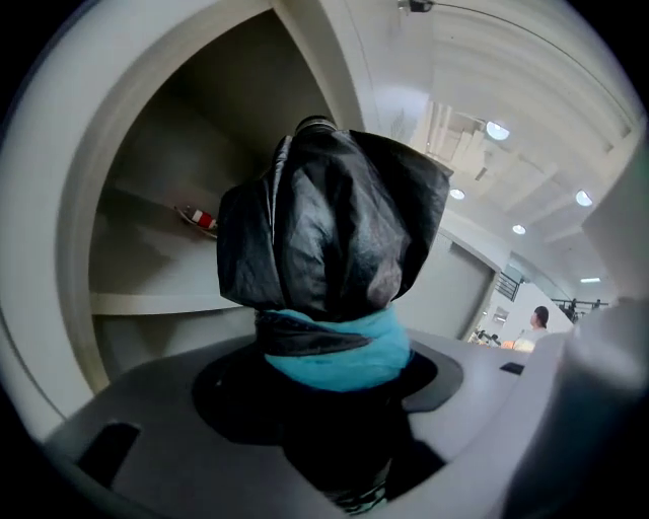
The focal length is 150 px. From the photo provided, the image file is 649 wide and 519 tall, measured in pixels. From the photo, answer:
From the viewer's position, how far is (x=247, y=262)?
76 millimetres

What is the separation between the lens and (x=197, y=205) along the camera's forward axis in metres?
0.299

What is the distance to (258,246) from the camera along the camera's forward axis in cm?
7.5

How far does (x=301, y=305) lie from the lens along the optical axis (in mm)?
77

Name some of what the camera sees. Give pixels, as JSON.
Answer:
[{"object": "umbrella", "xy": [329, 228]}]

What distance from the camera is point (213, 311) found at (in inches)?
15.03

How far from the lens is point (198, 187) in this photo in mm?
285

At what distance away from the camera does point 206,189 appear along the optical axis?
304mm

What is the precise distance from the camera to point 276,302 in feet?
0.252

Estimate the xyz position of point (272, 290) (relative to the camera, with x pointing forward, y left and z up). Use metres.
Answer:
(0.076, 0.028, -0.017)

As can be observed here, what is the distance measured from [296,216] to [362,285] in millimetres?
46

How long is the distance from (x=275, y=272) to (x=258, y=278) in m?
0.010

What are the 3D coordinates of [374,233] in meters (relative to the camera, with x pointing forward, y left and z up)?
(0.073, -0.024, 0.012)
